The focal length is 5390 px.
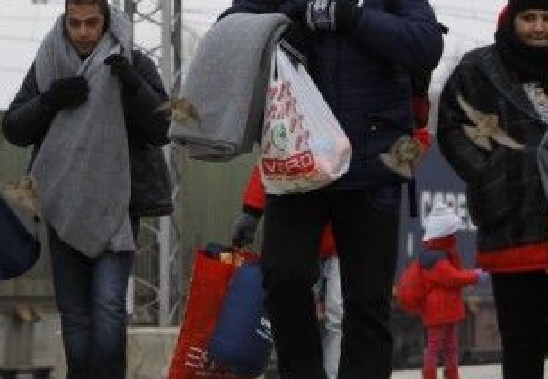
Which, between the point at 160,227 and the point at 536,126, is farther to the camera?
the point at 160,227

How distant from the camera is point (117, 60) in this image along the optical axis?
21.1m

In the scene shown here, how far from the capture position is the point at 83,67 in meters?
21.3

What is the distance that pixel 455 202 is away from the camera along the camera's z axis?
75980 millimetres

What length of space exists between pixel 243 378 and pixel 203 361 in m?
0.17

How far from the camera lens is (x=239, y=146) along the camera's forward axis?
17.3 metres

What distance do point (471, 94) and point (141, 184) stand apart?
3974 mm

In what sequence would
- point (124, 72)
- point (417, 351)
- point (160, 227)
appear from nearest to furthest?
point (124, 72)
point (160, 227)
point (417, 351)

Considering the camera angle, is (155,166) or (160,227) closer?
(155,166)

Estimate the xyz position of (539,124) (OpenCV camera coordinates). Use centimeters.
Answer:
(87, -21, 1770)

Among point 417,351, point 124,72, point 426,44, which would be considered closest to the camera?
point 426,44

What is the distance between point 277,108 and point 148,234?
30.1 m

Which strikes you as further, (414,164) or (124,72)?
(124,72)

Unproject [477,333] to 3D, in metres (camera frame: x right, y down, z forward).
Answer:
(2.81, 1.99, 74.80)

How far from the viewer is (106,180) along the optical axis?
2123 cm

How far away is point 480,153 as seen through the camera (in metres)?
17.7

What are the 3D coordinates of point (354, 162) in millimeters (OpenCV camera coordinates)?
(259, -86, 17255)

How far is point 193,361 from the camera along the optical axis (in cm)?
2169

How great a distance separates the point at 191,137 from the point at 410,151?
74cm

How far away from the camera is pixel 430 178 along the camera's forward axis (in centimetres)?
7616

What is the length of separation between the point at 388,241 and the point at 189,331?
13.8 ft

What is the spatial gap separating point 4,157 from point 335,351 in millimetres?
36048

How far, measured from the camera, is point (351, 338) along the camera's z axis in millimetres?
17554
